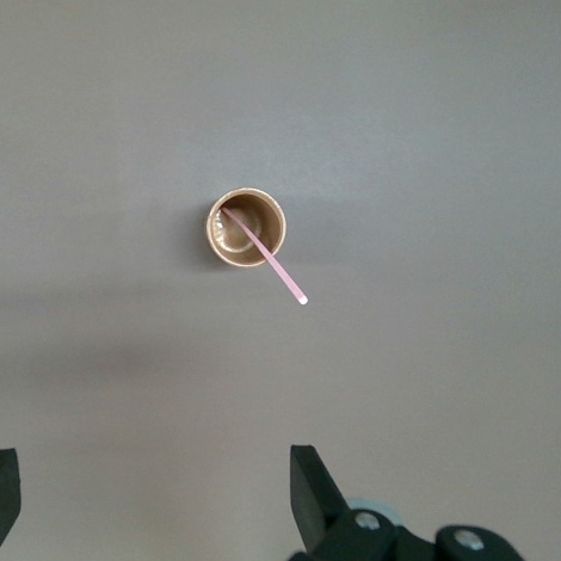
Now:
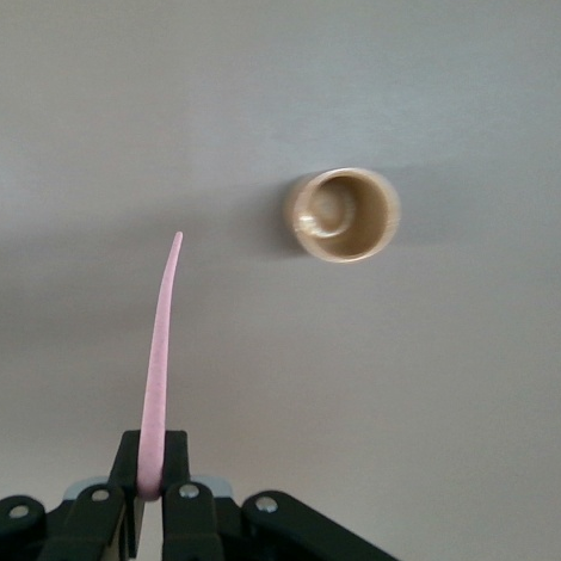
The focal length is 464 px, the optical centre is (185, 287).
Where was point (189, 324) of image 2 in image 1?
[112, 324]
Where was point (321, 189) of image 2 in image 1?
[229, 205]
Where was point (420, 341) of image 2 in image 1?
[315, 344]
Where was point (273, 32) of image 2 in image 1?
[192, 76]
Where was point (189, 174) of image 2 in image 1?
[117, 189]
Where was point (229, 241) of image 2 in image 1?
[151, 249]
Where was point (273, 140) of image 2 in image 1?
[191, 163]
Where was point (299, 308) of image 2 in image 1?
[211, 312]
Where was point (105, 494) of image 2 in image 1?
on the gripper
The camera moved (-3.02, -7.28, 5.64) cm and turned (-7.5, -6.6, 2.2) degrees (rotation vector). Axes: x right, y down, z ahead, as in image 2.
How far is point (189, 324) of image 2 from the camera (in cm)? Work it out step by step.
Same point in image 1: (112, 324)
Lens distortion: small
Corrected for the turn = (112, 324) rotated by (7.5, 6.6, -2.2) degrees = (166, 265)
Disparity in y = 265 - 324 = -59 px
Pixels from centre = 265 - 287 = -22 px
Depth = (focal length * move down - pixels from centre * move ahead) / disparity = (464 * (-7.28) - (-22) * 5.64) / (-59) = (-3377.92 - (-124.08)) / (-59) = -3253.84 / (-59) = 55.1 cm
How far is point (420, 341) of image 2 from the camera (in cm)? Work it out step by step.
Same point in image 1: (315, 344)
Lens distortion: small
Corrected for the turn = (315, 344) rotated by (7.5, 6.6, -2.2) degrees = (375, 278)
Disparity in y = 278 - 341 = -63 px
Pixels from centre = 278 - 287 = -9 px
Depth = (focal length * move down - pixels from centre * move ahead) / disparity = (464 * (-7.28) - (-9) * 5.64) / (-63) = (-3377.92 - (-50.76)) / (-63) = -3327.16 / (-63) = 52.8 cm
